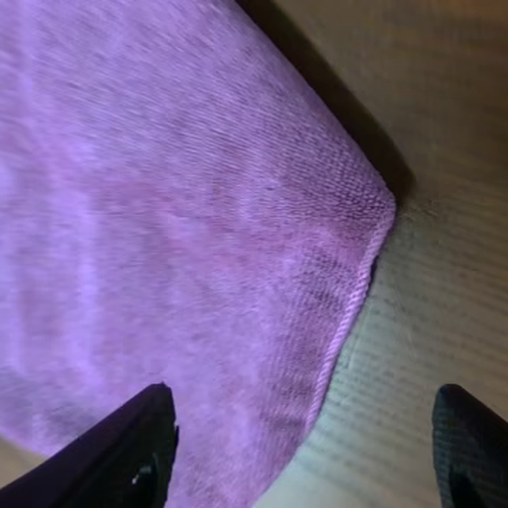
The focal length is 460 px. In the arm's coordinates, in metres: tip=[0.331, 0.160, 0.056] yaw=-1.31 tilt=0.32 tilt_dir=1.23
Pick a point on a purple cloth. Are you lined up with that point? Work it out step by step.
Purple cloth: pixel (123, 205)
Going straight down, the gripper lands at: (352, 306)
Offset right in the image: about -0.090 m
Offset up in the image: about 0.031 m
Image right, in the arm's axes = (cos(yaw), sin(yaw)) = (cos(-1.31), sin(-1.31)) = (0.258, -0.966)
Image up, in the arm's axes = (-sin(yaw), cos(yaw)) = (0.966, 0.258)
Move = offset right * image right + offset up * image up = -0.090 * (0.258, -0.966) + 0.031 * (0.966, 0.258) = (0.007, 0.095) m
Goal = tip + move = (0.331, 0.160) + (0.007, 0.095) = (0.338, 0.255) m
Distance to move = sqrt(0.007^2 + 0.095^2) = 0.095 m
Lined up (within 0.02 m)? 0.095 >= 0.02, so no
